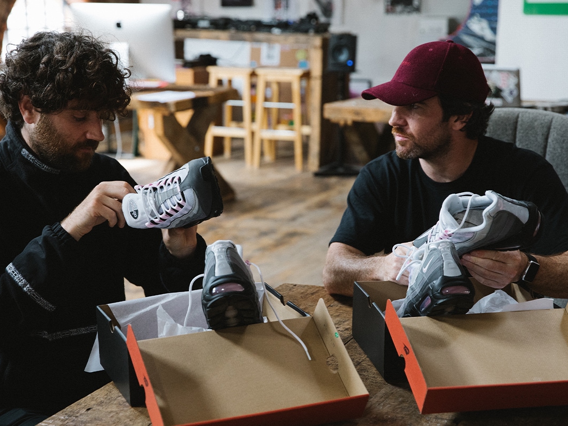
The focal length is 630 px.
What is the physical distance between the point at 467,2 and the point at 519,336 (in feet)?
21.1

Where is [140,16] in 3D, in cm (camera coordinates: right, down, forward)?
(-86, -118, 377)

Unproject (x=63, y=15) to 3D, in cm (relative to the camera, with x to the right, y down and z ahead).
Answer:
(-245, -219, 689)

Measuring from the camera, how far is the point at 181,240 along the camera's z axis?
1326 millimetres

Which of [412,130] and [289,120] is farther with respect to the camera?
[289,120]

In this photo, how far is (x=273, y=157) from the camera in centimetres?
630

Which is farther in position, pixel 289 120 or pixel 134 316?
pixel 289 120

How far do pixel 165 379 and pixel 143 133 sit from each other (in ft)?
18.2

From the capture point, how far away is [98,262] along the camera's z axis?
1334 mm

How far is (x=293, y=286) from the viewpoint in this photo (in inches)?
55.6

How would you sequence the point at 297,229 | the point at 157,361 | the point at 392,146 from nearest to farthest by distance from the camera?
the point at 157,361 < the point at 297,229 < the point at 392,146

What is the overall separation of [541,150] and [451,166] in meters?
0.42

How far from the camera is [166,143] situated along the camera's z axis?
4178mm

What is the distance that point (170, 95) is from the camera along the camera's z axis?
4044 mm

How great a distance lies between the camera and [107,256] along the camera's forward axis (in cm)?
136

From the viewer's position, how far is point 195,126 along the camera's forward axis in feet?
14.3

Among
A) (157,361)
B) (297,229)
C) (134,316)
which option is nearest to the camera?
(157,361)

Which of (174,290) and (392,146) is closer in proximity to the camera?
(174,290)

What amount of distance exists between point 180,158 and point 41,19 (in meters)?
3.53

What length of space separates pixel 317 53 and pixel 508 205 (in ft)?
16.0

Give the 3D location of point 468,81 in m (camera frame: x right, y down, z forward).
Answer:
(0.45, -0.32, 1.56)

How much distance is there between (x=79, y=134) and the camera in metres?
1.29

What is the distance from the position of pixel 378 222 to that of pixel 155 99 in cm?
261
